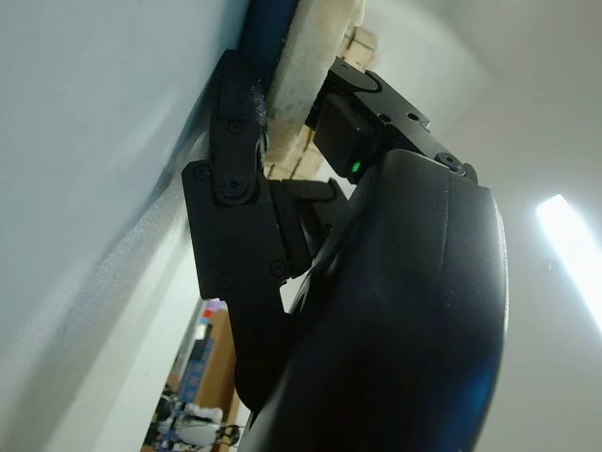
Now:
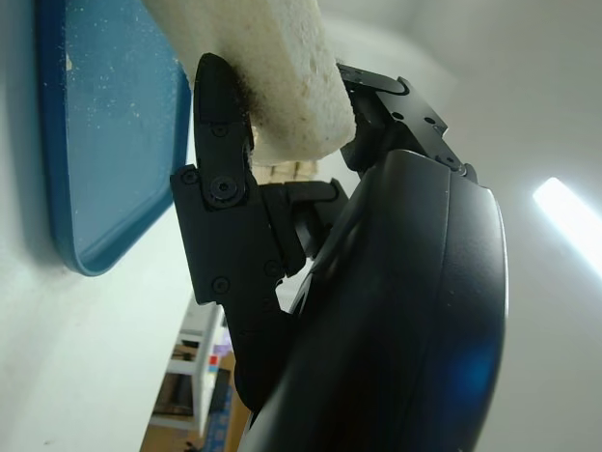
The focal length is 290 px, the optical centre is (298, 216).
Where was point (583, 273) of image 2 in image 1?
[565, 291]
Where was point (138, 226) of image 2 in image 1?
hidden
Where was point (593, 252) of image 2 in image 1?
[580, 273]
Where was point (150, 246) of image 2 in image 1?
hidden
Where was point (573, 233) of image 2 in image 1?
[565, 251]
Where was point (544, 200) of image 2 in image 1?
[545, 215]
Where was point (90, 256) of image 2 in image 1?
hidden
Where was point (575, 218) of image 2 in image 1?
[570, 238]
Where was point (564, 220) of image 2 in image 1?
[560, 238]
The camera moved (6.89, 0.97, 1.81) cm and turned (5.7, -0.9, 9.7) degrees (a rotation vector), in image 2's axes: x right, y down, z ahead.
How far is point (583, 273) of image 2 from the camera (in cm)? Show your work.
In image 1: (565, 291)
Lens distortion: small
With the camera's turn undone = (565, 291) rotated by (-5.7, 0.9, -9.7) degrees = (592, 275)
Shift in x = 592 - 583 = 9 px, too small to triangulate
Depth by eye ≈ 206.8 cm
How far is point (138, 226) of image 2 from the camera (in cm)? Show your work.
In image 1: hidden, so can't triangulate
Depth by eye ≈ 24.9 cm
